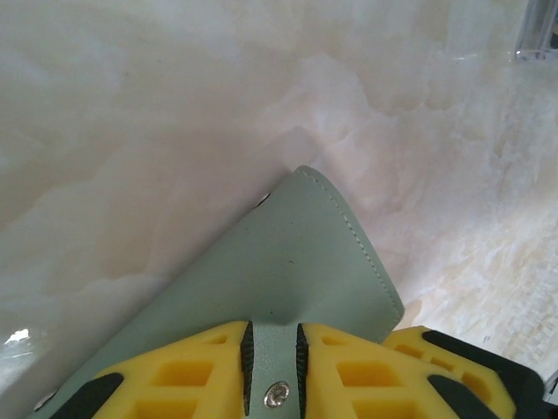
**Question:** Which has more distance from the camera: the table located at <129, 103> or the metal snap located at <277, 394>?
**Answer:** metal snap

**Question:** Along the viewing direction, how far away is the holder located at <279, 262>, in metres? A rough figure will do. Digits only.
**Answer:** 0.09

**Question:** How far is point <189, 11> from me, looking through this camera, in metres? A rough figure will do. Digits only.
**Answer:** 0.08

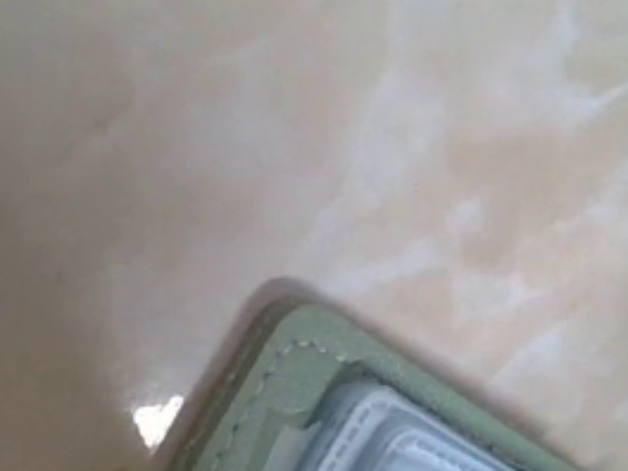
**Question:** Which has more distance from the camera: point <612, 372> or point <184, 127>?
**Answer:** point <612, 372>

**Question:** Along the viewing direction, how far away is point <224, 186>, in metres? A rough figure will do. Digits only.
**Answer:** 0.09

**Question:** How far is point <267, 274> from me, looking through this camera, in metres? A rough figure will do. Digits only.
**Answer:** 0.09

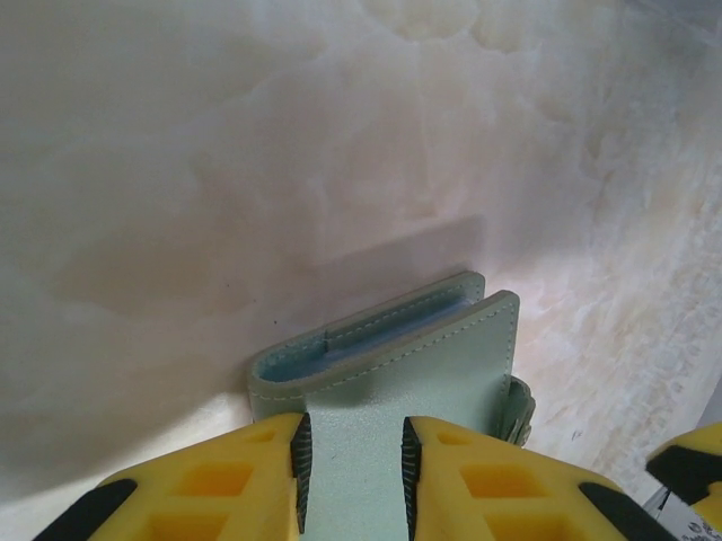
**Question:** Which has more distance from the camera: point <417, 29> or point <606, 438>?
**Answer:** point <606, 438>

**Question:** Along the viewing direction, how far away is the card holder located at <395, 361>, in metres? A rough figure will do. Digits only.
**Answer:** 0.10

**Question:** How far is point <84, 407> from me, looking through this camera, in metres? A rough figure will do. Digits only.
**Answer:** 0.08

